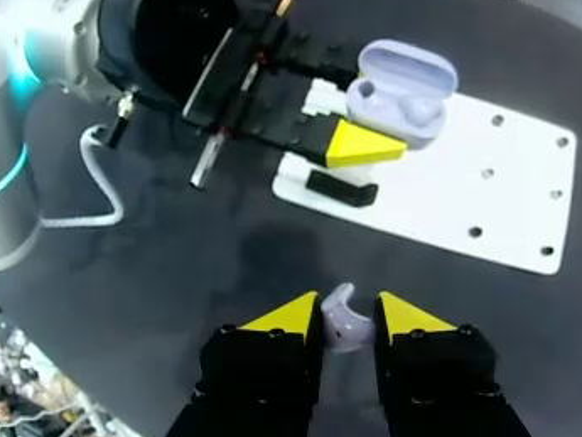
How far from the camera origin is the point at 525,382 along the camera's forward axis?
0.274 meters

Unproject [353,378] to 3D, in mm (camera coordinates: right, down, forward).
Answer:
(52, 154, 313)

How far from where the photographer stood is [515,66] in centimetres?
31.9

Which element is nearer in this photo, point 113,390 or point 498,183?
point 498,183

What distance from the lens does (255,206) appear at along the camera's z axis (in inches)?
14.02

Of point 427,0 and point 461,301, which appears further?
point 427,0

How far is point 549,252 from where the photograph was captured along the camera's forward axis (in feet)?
0.933

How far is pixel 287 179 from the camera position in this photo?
0.349 m

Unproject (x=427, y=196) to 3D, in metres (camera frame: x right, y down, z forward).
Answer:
(0.127, -0.019, 0.317)

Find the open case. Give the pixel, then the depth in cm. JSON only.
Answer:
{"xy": [402, 86], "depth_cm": 15.7}

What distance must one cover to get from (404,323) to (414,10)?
39.4 centimetres

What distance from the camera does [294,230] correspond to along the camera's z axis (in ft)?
1.131

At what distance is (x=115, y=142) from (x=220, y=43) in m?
0.087

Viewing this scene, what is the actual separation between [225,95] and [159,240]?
0.245 m

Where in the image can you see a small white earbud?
(338,319)

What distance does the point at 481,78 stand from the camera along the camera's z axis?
0.326 m

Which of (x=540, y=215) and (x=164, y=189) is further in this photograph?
(x=164, y=189)

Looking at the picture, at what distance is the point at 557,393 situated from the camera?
0.261m

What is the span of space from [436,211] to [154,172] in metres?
0.303
